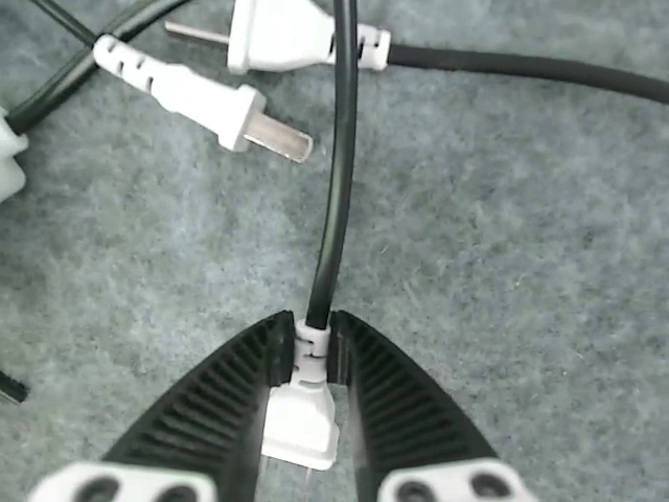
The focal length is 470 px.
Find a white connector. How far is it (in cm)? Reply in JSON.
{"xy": [231, 112], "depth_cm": 11.5}
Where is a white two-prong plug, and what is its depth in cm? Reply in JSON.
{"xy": [277, 36], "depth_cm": 11.9}
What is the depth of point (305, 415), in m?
0.128
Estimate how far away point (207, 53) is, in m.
0.129
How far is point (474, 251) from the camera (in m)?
0.138
